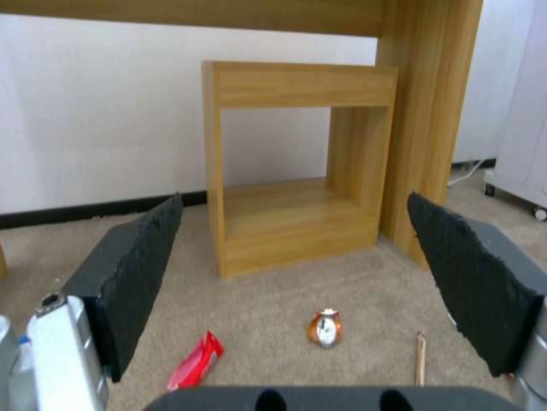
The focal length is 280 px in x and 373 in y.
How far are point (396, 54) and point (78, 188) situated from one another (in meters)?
1.27

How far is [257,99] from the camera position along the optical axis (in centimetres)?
75.7

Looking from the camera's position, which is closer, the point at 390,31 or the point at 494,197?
the point at 390,31

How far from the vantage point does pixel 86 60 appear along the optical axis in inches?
39.69

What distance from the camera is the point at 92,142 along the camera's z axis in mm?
1083

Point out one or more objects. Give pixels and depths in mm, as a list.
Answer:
- red wrapper [196,359]: 593 mm
- wooden stick [421,357]: 653 mm
- can [325,327]: 683 mm

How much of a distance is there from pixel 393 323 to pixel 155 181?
100.4 cm

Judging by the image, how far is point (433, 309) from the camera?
0.79 m

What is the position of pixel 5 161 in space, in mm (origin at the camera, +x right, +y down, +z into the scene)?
(-987, -117, 1006)

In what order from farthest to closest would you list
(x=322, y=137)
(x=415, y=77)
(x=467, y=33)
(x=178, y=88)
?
(x=322, y=137) > (x=178, y=88) > (x=415, y=77) > (x=467, y=33)

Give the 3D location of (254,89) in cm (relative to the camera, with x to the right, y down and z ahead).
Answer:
(-5.4, -23.3, 74.7)

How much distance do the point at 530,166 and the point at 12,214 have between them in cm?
223.7

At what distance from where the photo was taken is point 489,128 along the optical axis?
185.2 centimetres

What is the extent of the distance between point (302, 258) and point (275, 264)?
97 mm

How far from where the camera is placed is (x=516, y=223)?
4.043 ft

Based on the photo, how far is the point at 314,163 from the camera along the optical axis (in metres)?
1.43

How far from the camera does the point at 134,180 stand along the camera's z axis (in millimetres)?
1168

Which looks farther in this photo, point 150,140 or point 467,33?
point 150,140
